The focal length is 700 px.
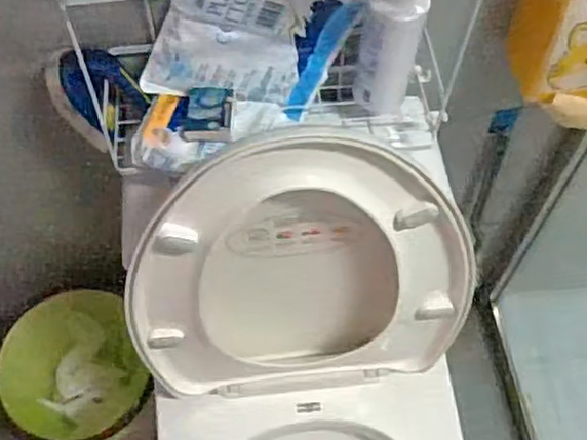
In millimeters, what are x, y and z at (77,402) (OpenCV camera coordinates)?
(-381, 319, 1241)

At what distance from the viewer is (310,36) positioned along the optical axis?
71.4 centimetres

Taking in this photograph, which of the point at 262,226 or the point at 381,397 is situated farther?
the point at 381,397

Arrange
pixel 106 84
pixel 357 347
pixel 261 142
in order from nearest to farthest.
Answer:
pixel 261 142 < pixel 106 84 < pixel 357 347

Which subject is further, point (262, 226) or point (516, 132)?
point (516, 132)

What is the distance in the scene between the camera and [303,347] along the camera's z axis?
89.9cm

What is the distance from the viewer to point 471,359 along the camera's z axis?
140.9 cm

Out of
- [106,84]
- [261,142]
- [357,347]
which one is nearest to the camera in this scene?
[261,142]

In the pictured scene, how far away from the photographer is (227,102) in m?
0.723

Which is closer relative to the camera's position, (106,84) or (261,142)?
(261,142)

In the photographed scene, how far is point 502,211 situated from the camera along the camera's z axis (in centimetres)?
109.0

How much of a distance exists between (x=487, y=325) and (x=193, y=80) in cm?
88.5

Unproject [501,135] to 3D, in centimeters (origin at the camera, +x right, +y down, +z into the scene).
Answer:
(27.9, -11.6, 97.4)

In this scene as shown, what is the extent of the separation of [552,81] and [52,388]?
944 millimetres

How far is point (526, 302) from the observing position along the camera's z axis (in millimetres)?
1334

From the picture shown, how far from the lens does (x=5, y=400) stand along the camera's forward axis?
116.0 cm

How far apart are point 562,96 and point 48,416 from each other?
3.142 ft

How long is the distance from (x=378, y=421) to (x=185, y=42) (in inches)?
21.08

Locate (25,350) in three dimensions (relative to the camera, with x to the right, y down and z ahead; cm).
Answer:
(-45.6, 22.0, 118.4)

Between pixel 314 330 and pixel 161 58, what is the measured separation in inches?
15.22

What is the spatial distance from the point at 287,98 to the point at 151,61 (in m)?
0.155

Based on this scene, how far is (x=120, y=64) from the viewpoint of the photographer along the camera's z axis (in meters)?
0.714

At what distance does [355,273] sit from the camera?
2.747 feet
